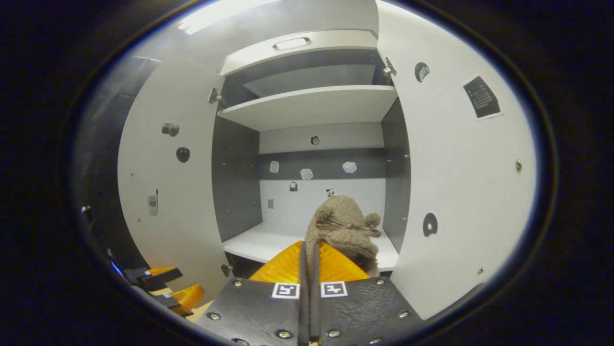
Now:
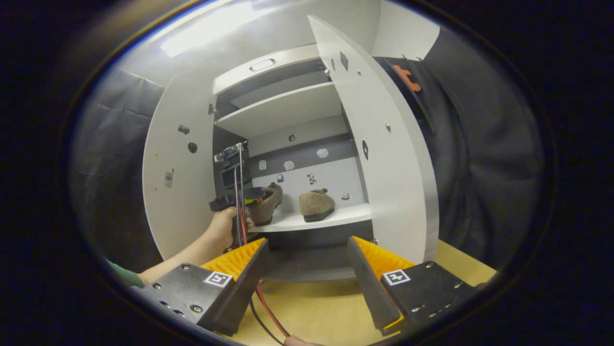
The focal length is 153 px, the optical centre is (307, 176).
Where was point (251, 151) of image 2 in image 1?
[262, 147]
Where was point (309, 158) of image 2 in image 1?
[332, 170]
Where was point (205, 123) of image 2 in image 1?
[204, 115]
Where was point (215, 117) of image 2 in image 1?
[219, 105]
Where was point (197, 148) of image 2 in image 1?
[189, 155]
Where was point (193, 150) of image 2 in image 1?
[183, 158]
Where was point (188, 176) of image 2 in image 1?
[178, 195]
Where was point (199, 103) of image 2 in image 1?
[199, 87]
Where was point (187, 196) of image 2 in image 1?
[179, 221]
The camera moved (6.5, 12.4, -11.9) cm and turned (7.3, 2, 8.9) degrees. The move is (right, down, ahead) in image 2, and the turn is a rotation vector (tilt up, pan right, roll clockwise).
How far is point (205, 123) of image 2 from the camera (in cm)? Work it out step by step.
Match in image 1: (204, 115)
Lens distortion: too large to triangulate
Depth ≈ 44.3 cm
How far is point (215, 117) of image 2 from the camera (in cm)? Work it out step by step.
Match in image 1: (219, 105)
Lens distortion: too large to triangulate
Depth ≈ 50.5 cm
